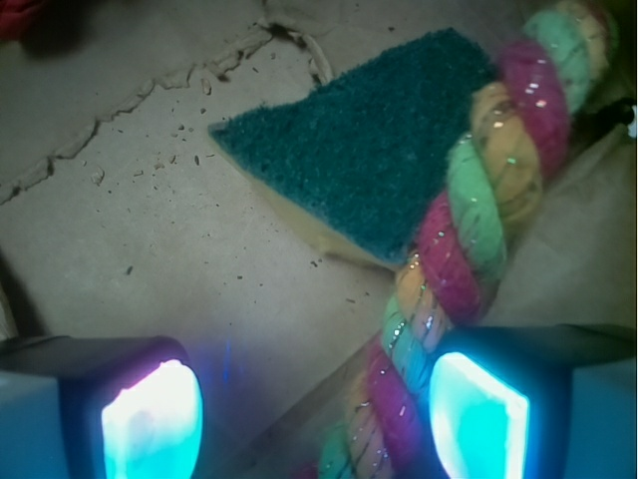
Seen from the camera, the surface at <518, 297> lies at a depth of 83mm.
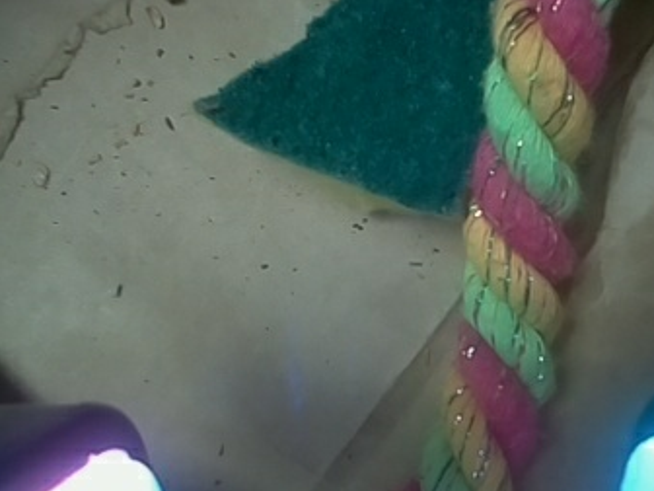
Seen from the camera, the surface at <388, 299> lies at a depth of 126mm.
